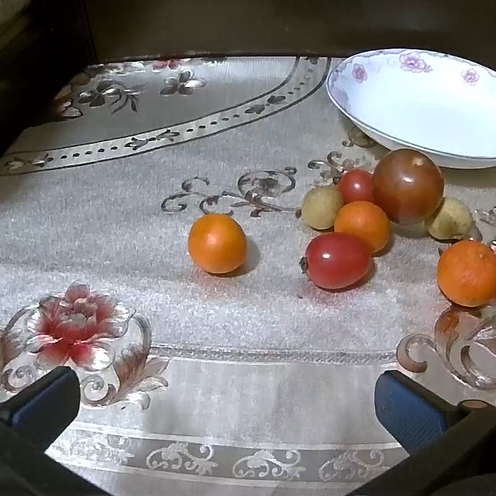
1. Treated as a south-up map, would the dark red tomato at column 337, row 261 lie to the south of the red cherry tomato at column 357, row 181?
A. no
B. yes
A
2. Gust hitting the green fruit at column 323, row 203 on its centre-facing side: would it move left or right in the photo?
A. right
B. left
A
3. Going from the top of the image toward the bottom, which do you get to later: the red cherry tomato at column 357, row 181 or the dark red tomato at column 337, row 261?
A. the dark red tomato
B. the red cherry tomato
A
